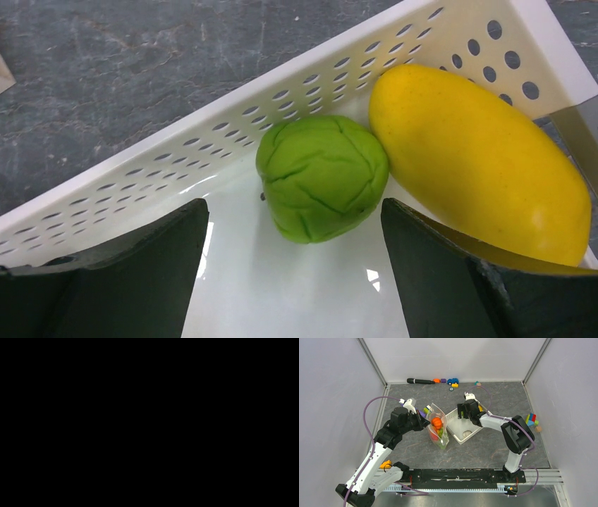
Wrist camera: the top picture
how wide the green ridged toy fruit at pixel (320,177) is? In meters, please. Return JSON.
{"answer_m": 0.062}
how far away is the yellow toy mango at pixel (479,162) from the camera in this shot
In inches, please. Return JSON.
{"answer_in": 4.6}
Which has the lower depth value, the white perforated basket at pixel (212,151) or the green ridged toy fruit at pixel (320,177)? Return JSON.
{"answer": "green ridged toy fruit"}
